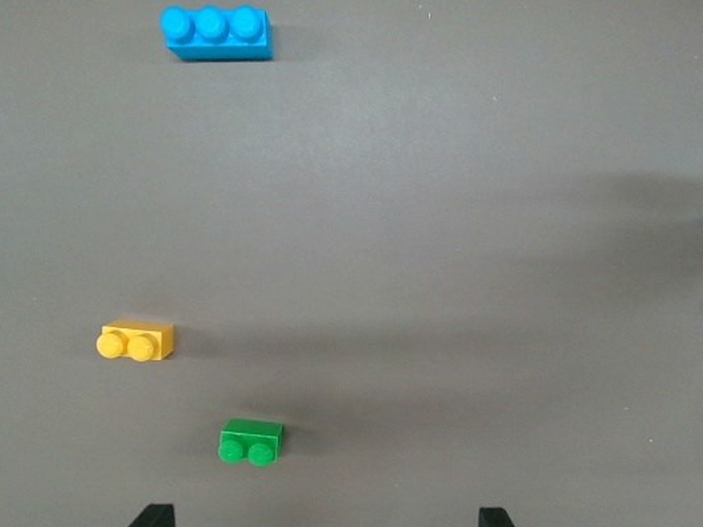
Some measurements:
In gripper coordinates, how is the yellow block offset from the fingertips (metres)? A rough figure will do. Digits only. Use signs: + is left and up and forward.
0.22, 0.01, 0.36
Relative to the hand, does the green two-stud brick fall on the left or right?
left
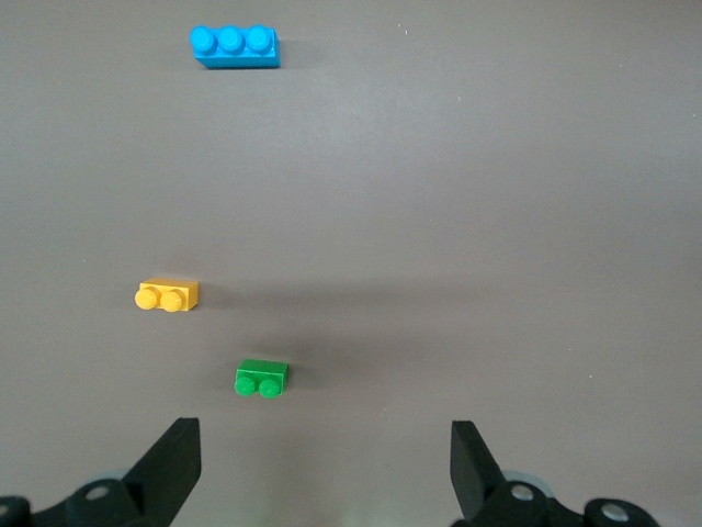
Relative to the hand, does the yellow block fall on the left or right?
left
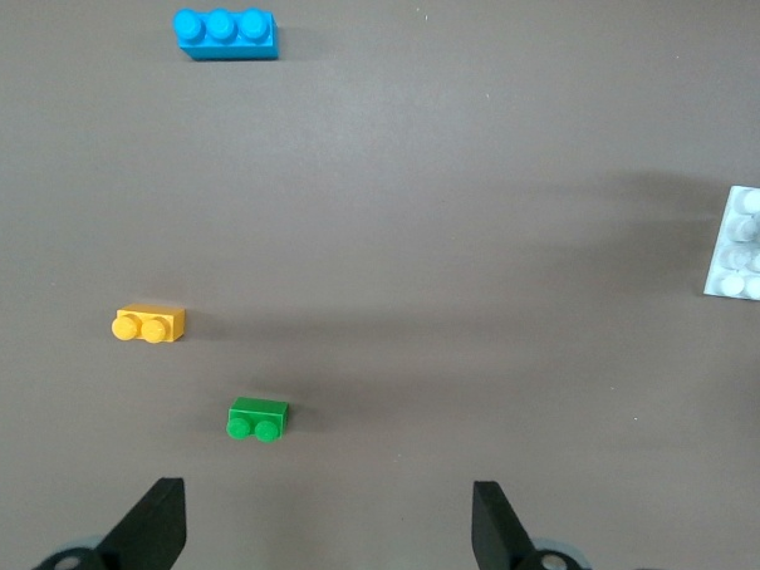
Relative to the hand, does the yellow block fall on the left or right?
left
